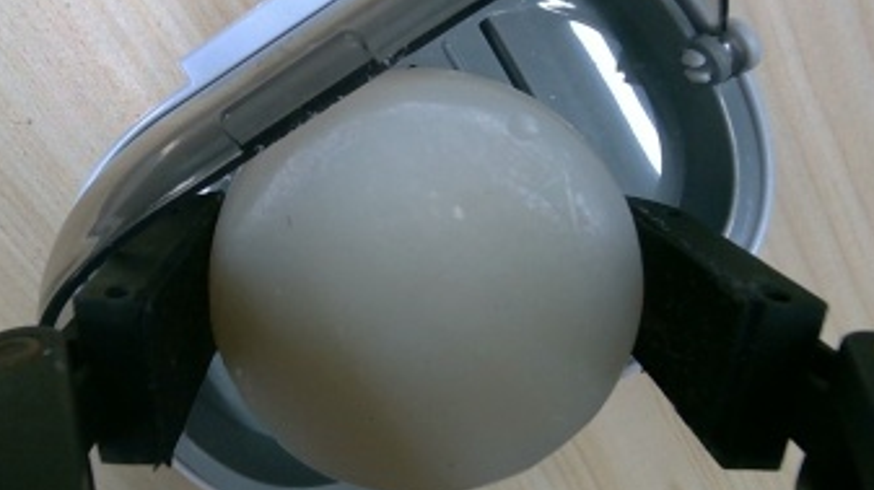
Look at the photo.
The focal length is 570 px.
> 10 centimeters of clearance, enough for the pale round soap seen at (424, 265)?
yes
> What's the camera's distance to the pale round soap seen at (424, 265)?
7.5 centimeters
